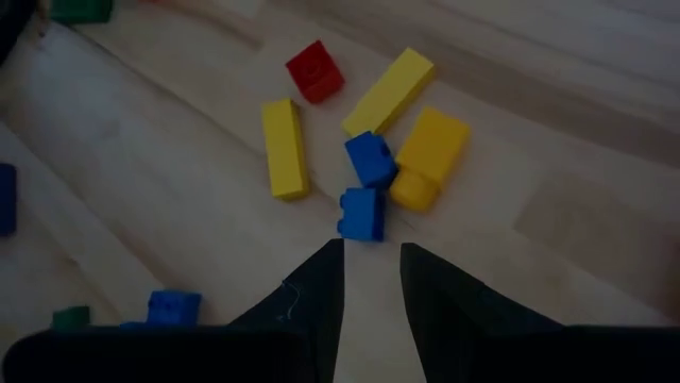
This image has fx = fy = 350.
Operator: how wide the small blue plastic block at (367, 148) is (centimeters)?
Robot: About 2.4 centimeters.
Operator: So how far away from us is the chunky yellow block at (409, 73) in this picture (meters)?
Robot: About 0.236 meters.
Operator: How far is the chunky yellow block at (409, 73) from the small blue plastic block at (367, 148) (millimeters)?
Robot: About 64 millimeters.
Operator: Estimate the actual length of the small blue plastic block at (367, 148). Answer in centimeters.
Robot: About 3.8 centimeters.
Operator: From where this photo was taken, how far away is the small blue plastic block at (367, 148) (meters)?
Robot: About 0.217 meters.
